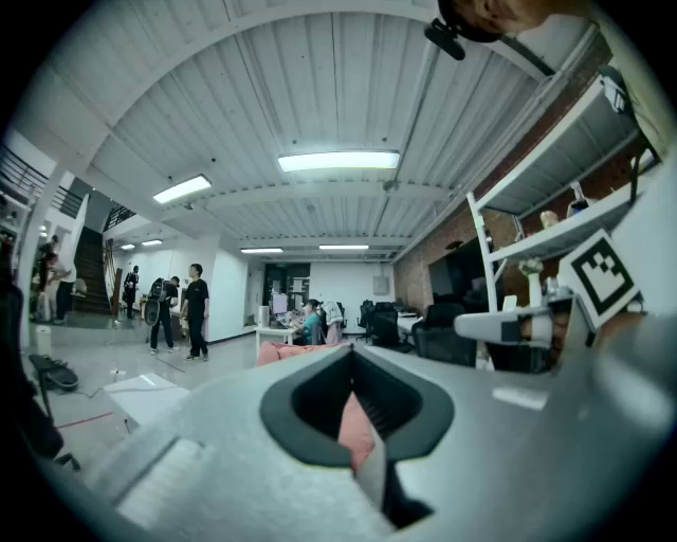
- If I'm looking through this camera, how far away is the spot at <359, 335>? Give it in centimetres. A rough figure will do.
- Maybe 475cm.
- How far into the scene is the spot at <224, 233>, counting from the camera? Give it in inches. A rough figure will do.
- Roughly 142in.
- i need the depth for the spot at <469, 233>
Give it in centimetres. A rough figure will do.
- About 196cm from the camera.
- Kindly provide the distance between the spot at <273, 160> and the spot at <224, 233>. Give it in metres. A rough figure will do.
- It's about 3.00m.
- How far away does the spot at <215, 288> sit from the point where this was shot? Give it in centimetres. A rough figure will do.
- About 327cm.
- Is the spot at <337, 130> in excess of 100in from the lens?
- no
